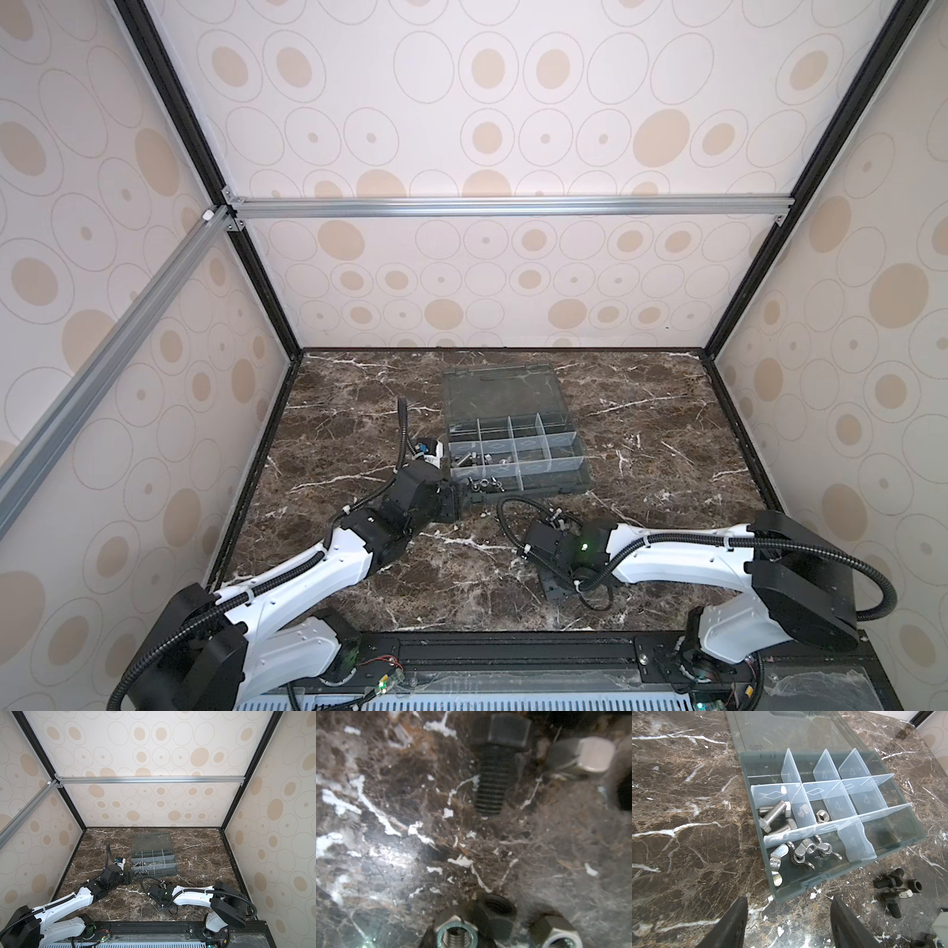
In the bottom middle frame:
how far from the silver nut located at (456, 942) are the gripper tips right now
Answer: My estimate: 7 mm.
